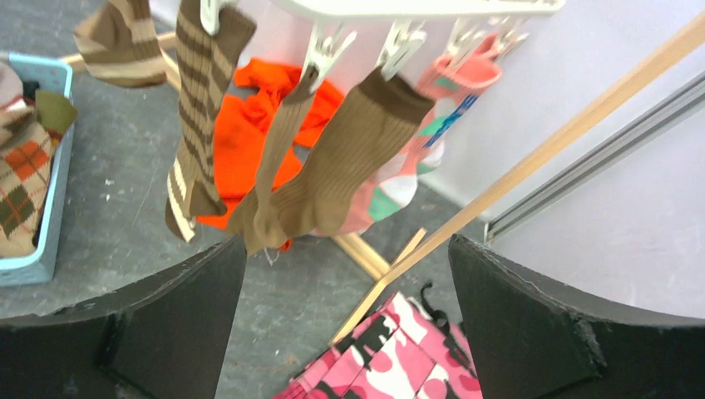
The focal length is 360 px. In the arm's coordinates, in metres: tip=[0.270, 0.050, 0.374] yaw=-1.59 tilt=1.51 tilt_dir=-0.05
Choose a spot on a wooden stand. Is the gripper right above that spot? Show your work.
Wooden stand: at (686, 41)
Going straight down, the gripper lands at: (231, 380)
Offset right in the picture ≈ 0.196 m
Offset up in the picture ≈ 0.142 m
Picture right, in the arm's axes = (cos(yaw), sin(yaw)) = (cos(-1.59), sin(-1.59)) = (-0.019, -1.000)
Picture up, in the arm's axes = (-sin(yaw), cos(yaw)) = (1.000, -0.019)
Move = offset right · picture right + offset up · picture up = 0.196 · (-0.019, -1.000) + 0.142 · (1.000, -0.019) = (0.138, -0.199) m
Target = tip + move = (0.270, 0.050) + (0.138, -0.199) = (0.408, -0.149) m
Length of the move = √(0.138² + (-0.199)²) = 0.242 m
Lined up (within 0.02 m)? 0.242 ≥ 0.02, so no
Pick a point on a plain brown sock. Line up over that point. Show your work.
Plain brown sock: at (373, 125)
Going straight down, the gripper lands at: (231, 380)
Offset right in the picture ≈ 0.051 m
Offset up in the picture ≈ 0.159 m
Picture right, in the arm's axes = (cos(yaw), sin(yaw)) = (cos(-1.59), sin(-1.59)) = (-0.019, -1.000)
Picture up, in the arm's axes = (-sin(yaw), cos(yaw)) = (1.000, -0.019)
Move = offset right · picture right + offset up · picture up = 0.051 · (-0.019, -1.000) + 0.159 · (1.000, -0.019) = (0.158, -0.054) m
Target = tip + move = (0.270, 0.050) + (0.158, -0.054) = (0.428, -0.004) m
Length of the move = √(0.158² + (-0.054)²) = 0.167 m
Already lined up (within 0.02 m)? 0.167 ≥ 0.02, so no
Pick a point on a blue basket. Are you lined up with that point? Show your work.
Blue basket: at (27, 269)
Going straight down, the gripper lands at: (231, 380)
Offset right in the picture ≈ -0.225 m
Offset up in the picture ≈ 0.080 m
Picture right, in the arm's axes = (cos(yaw), sin(yaw)) = (cos(-1.59), sin(-1.59)) = (-0.019, -1.000)
Picture up, in the arm's axes = (-sin(yaw), cos(yaw)) = (1.000, -0.019)
Move = offset right · picture right + offset up · picture up = -0.225 · (-0.019, -1.000) + 0.080 · (1.000, -0.019) = (0.084, 0.223) m
Target = tip + move = (0.270, 0.050) + (0.084, 0.223) = (0.354, 0.273) m
Length of the move = √(0.084² + 0.223²) = 0.238 m
Lined up (within 0.02 m)? 0.238 ≥ 0.02, so no
